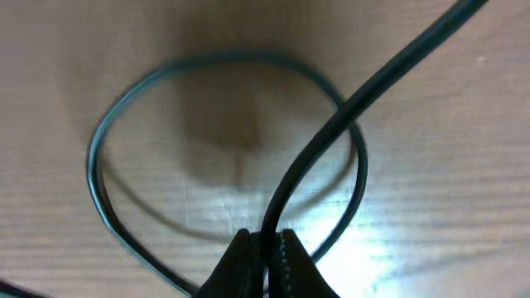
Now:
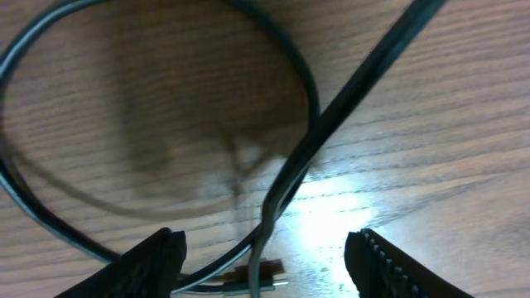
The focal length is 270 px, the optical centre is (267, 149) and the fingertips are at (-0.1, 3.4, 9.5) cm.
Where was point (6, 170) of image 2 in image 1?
[96, 181]
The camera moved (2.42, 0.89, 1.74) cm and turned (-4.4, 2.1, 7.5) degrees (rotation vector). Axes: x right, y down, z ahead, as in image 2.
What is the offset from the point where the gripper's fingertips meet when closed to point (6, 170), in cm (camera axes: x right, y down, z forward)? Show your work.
In image 1: (96, 181)
Lens distortion: small
With the camera's turn undone = (96, 181) rotated by (4.4, -2.1, -7.5) degrees = (88, 184)
Shift in x = 88 - 6 = 82 px
Pixels from centre = 88 - 267 = -179 px
Depth = (focal length · move right - pixels from centre · move ahead) / shift = (270 · 2.42 - (-179) · 1.74) / 82 = (653.4 - (-311.46)) / 82 = 964.86 / 82 = 11.8 cm
Right of the camera ≈ -11.6 cm
Down from the camera ≈ 0.9 cm
From the fingertips = (right, down, depth) - fingertips = (-11.6, 0.9, 11.8) - (-0.1, 3.4, 9.5) = (-11.5, -2.5, 2.3) cm
Would the fingertips close on that exact spot? no
